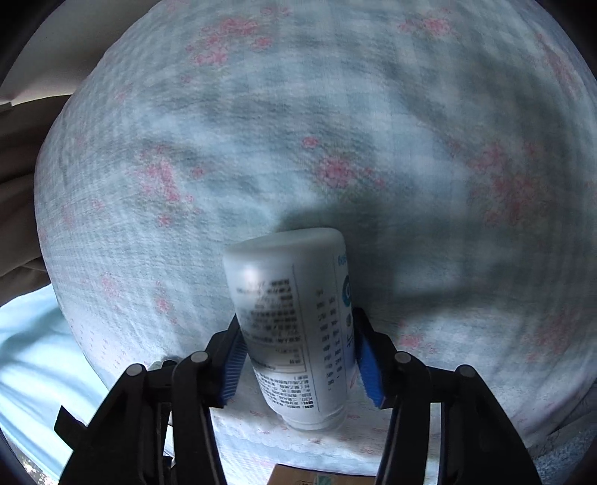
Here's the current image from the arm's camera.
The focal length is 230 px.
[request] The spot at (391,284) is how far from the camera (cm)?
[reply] Maybe 11.6 cm.
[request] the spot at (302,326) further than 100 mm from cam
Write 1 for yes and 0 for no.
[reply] 0
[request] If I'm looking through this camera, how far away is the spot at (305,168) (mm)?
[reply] Approximately 104 mm.
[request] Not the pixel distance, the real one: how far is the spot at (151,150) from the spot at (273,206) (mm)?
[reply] I'd say 99 mm.
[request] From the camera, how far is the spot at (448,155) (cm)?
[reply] Roughly 8.3 cm from the viewpoint.
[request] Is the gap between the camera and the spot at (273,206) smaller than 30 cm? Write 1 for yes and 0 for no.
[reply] 1
